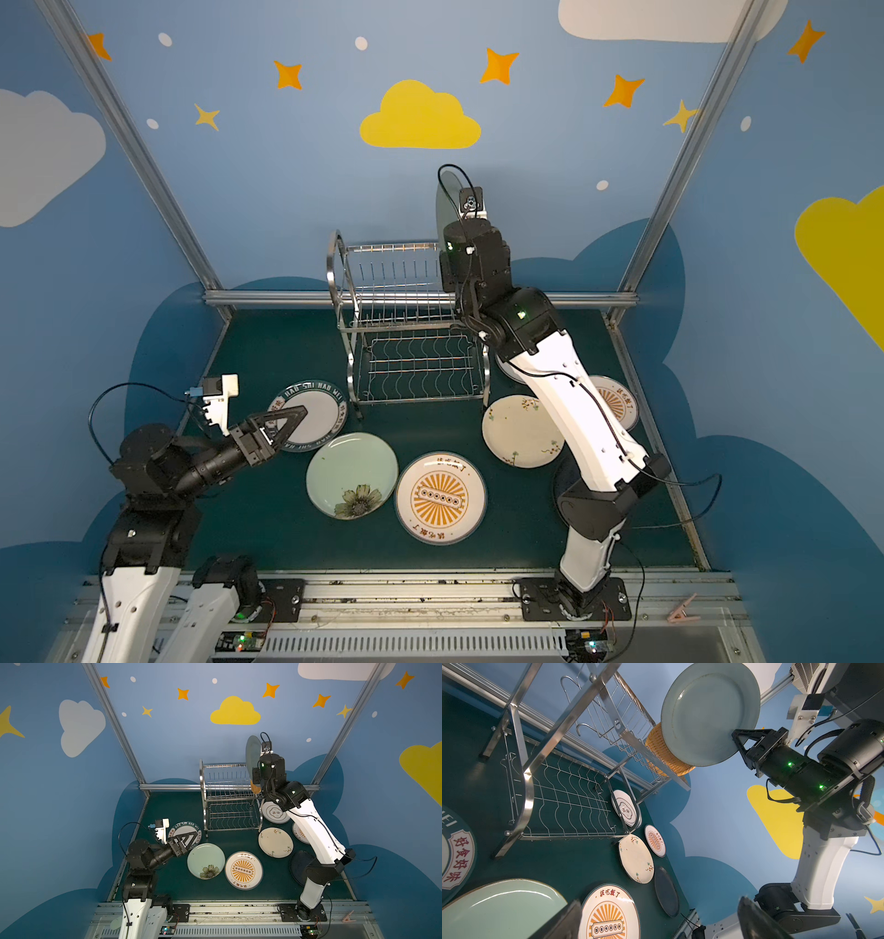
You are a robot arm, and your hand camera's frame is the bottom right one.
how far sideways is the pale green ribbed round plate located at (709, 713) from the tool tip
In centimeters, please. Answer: 11.4 cm to the right
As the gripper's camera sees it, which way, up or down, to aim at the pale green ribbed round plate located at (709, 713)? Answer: up
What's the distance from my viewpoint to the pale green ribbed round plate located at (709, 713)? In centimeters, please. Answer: 35.5 cm
